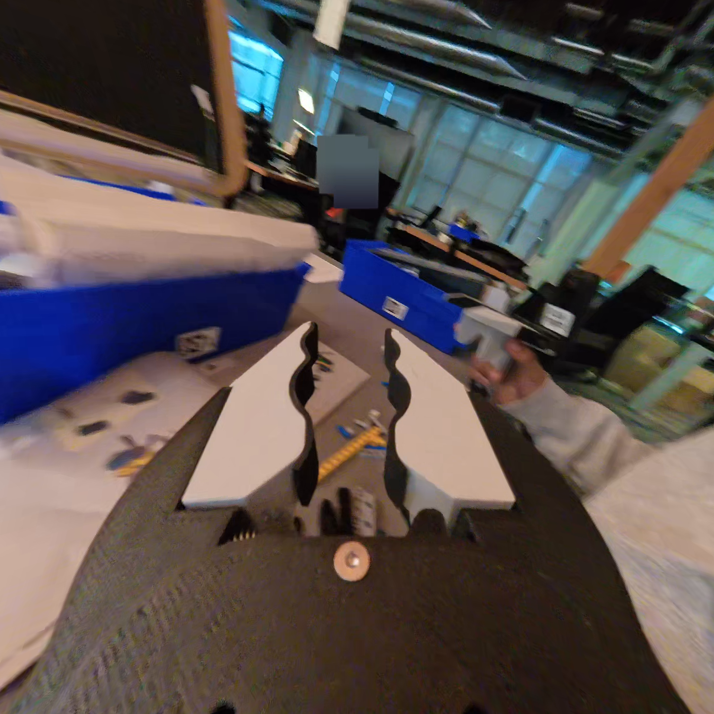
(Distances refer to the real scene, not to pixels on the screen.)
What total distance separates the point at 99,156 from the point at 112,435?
27.5 centimetres

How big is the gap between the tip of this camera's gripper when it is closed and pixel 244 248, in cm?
15.0

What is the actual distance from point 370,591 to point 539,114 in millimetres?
6792

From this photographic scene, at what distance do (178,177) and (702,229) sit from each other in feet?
24.521

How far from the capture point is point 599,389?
3.415m

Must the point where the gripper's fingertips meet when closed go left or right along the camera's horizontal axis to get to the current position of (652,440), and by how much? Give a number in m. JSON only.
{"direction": "right", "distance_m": 2.660}

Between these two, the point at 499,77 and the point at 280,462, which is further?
the point at 499,77

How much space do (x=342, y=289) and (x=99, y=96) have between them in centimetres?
42.3

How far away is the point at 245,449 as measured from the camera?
0.243 ft

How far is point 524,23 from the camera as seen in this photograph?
11.057ft

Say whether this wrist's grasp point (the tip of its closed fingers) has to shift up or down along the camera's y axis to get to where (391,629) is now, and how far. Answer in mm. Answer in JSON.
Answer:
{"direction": "down", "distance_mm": 53}

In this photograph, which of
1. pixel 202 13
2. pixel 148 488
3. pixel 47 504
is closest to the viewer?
pixel 148 488

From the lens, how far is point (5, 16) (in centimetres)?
23.3

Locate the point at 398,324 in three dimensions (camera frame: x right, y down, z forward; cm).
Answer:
(8.4, -6.6, 60.3)

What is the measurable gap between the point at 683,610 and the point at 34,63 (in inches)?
24.66

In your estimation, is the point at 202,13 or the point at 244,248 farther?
the point at 202,13

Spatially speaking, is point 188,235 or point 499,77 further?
point 499,77

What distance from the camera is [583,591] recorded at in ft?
0.164

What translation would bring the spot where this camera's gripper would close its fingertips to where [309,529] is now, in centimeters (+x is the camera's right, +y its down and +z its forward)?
(-3.3, 13.5, 5.7)

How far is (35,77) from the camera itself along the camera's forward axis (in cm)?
25.0

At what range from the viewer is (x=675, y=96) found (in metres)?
3.051

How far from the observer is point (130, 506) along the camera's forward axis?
0.062 m

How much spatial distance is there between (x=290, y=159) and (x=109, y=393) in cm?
531.3

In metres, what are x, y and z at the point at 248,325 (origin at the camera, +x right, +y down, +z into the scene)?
(-0.119, -0.034, 0.327)

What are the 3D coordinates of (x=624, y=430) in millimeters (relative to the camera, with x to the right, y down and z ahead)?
(358, 98, 401)

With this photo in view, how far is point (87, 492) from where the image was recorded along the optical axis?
170mm

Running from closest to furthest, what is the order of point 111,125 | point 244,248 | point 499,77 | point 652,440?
point 244,248
point 111,125
point 652,440
point 499,77
